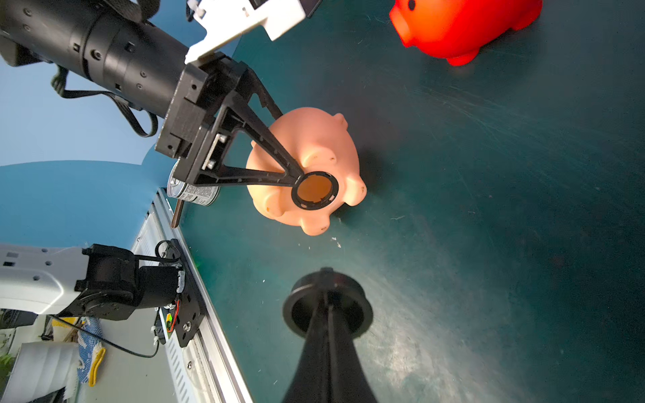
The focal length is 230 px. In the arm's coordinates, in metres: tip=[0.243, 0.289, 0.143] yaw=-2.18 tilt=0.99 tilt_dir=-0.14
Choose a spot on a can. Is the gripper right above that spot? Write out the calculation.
Can: pixel (200, 195)
Where the gripper would land: (410, 305)
Error right in the image ≈ -0.346 m
Error up in the image ≈ 0.160 m
Image right, in the arm's axes = (cos(yaw), sin(yaw)) = (cos(-2.18), sin(-2.18)) = (-0.572, -0.820)
Image up, in the arm's axes = (-sin(yaw), cos(yaw)) = (0.820, -0.572)
Move = error right × image right + error up × image up = -0.346 × (-0.572, -0.820) + 0.160 × (0.820, -0.572) = (0.329, 0.192) m
Goal = tip + move = (0.243, 0.289) + (0.329, 0.192) = (0.572, 0.481) m
Distance to move = √(0.329² + 0.192²) = 0.381 m
Lined up (within 0.02 m)? 0.381 ≥ 0.02, so no
